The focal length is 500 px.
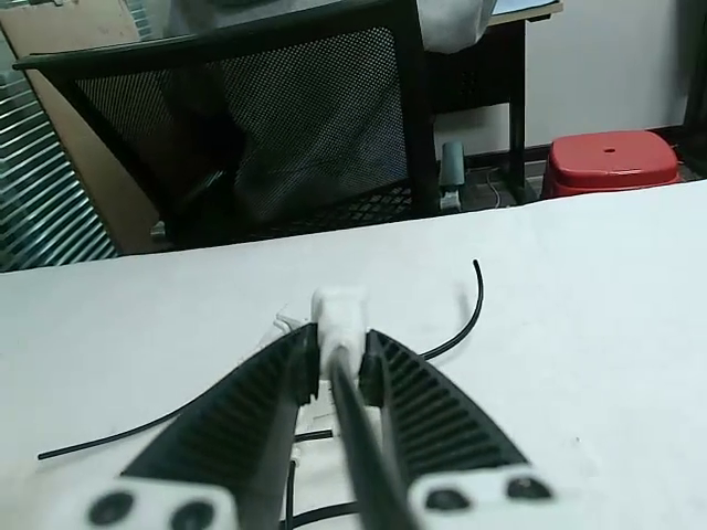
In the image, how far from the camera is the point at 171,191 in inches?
28.09

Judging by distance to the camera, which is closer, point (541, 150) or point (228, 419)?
point (228, 419)

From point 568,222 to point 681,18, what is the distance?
1.687 m

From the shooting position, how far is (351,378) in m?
0.117

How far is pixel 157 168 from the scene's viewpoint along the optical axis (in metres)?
0.678

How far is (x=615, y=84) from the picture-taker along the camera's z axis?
5.779 ft

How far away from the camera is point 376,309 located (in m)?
0.365

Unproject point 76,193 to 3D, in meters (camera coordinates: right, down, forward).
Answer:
(-0.453, -0.107, 0.844)

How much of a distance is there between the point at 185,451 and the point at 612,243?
1.214 ft

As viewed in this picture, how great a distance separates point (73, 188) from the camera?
84.0 centimetres

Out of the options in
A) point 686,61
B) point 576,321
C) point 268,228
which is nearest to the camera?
point 576,321

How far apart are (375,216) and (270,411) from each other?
640 mm

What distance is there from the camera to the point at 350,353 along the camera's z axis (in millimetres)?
121

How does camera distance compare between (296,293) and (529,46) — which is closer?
(296,293)

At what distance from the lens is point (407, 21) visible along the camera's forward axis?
51.3cm

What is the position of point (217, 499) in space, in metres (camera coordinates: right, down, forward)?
(-0.019, 0.035, 0.073)

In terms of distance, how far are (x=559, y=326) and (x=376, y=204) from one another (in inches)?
17.33

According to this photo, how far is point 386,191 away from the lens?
0.716 m

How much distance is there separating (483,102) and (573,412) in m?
1.580

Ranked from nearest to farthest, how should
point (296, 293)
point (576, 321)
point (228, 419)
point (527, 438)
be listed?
1. point (228, 419)
2. point (527, 438)
3. point (576, 321)
4. point (296, 293)

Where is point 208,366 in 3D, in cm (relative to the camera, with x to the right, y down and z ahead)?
(-9.7, 7.5, 34.9)

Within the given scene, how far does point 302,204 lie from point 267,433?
2.167ft

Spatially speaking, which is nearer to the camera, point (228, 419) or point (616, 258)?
point (228, 419)
